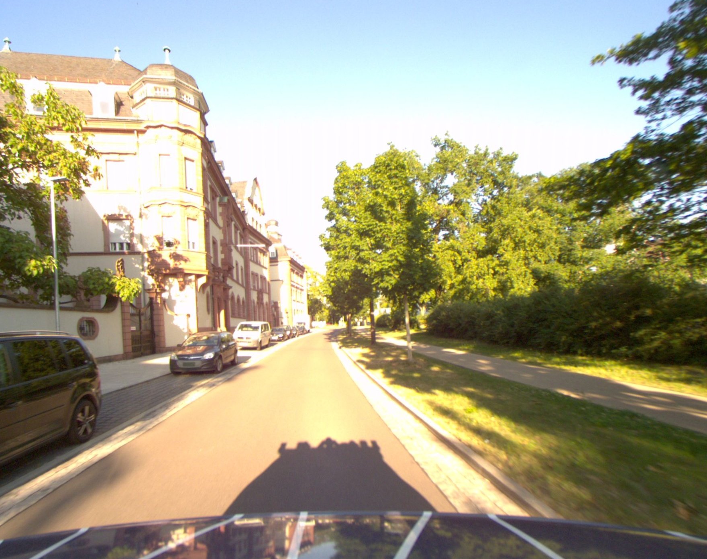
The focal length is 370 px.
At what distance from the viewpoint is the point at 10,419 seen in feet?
10.5

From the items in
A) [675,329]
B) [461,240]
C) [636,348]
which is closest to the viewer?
[675,329]

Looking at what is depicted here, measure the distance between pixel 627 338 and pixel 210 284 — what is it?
77.4 feet

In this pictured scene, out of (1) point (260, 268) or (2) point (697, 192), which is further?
(1) point (260, 268)

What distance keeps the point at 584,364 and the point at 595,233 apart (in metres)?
57.2

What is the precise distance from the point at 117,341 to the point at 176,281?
8095 millimetres

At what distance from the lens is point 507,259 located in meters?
26.9

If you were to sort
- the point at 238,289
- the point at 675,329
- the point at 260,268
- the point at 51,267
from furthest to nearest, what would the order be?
the point at 260,268 → the point at 238,289 → the point at 51,267 → the point at 675,329

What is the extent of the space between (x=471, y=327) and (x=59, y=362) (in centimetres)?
1905

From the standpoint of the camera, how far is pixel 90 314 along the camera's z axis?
1430 centimetres

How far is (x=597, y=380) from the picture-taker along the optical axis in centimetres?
773

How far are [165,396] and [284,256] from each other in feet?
223

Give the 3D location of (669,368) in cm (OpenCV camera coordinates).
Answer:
(663, 198, 865)

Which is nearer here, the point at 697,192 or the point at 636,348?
the point at 697,192

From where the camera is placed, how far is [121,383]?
1033 cm

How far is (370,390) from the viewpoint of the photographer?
8.11m

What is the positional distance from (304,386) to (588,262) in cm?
6213

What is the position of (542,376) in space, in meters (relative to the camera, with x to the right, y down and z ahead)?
(4.05, 2.19, 8.49)

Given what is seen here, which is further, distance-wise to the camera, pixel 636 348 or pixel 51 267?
pixel 51 267

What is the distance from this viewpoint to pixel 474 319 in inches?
816

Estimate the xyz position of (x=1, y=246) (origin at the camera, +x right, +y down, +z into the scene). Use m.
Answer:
(-11.29, -1.12, 10.45)

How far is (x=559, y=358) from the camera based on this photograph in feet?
36.7

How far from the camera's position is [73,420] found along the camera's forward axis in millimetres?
4352
